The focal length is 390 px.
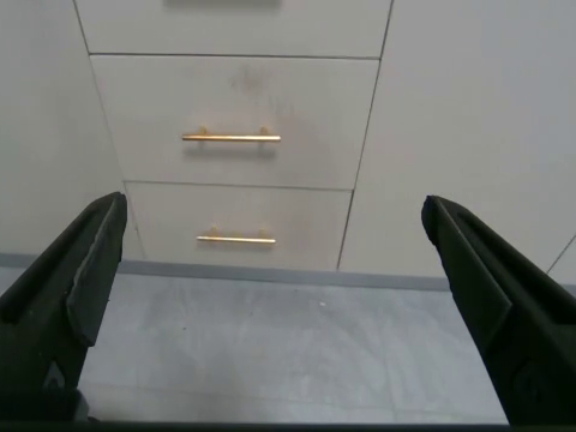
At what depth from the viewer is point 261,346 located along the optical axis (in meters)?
0.754

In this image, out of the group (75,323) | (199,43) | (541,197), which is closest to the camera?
(75,323)

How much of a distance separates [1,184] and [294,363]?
639mm

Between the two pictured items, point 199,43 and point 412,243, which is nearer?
point 199,43

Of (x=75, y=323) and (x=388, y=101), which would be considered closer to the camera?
(x=75, y=323)

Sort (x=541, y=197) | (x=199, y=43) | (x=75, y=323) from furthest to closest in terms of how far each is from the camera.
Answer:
(x=541, y=197) > (x=199, y=43) > (x=75, y=323)

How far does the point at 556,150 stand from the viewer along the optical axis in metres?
0.643

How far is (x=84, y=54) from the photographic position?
0.513 m

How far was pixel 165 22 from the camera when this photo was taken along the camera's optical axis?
0.488 m

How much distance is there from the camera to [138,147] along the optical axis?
0.618 meters

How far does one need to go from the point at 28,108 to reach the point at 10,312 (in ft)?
2.053

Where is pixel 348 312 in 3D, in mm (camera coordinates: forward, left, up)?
(813, -120, -196)

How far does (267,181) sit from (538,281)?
1.927ft

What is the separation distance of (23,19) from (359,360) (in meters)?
0.758

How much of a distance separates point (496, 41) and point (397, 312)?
0.513 metres

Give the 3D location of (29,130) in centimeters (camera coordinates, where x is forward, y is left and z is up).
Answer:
(59.6, 42.1, 14.0)

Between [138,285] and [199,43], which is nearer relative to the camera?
[199,43]

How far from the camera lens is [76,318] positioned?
91mm

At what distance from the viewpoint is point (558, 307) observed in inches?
3.63

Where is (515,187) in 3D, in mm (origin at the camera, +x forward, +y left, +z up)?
(694, -378, 48)

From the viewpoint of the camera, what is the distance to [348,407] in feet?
2.246

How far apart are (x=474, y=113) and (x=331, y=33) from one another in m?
0.245

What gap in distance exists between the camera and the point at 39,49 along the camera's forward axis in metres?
0.506
